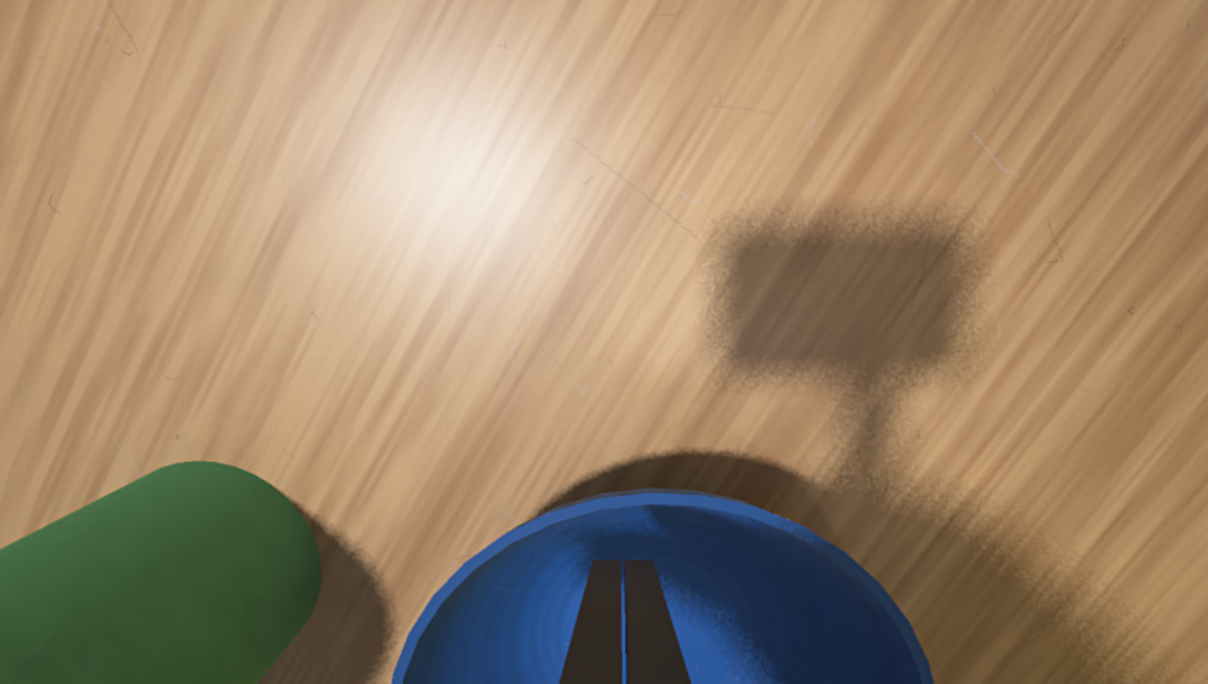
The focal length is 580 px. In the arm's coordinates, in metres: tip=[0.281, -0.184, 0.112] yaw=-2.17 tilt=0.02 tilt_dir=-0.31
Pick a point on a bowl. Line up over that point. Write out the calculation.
Bowl: at (711, 584)
Going straight down, the gripper lands at: (622, 503)
Offset right in the image ≈ 0.030 m
Offset up in the image ≈ -0.041 m
Image right, in the arm's axes = (cos(yaw), sin(yaw)) = (cos(-2.17), sin(-2.17)) = (-0.564, -0.826)
Image up, in the arm's axes = (-sin(yaw), cos(yaw)) = (0.826, -0.564)
Move = offset right × image right + offset up × image up = 0.030 × (-0.564, -0.826) + (-0.041) × (0.826, -0.564) = (-0.051, -0.002) m
Goal = tip + move = (0.281, -0.184) + (-0.051, -0.002) = (0.230, -0.186) m
Distance to move = √((-0.051)² + (-0.002)²) = 0.051 m
Already lined up (within 0.02 m)? 0.051 ≥ 0.02, so no
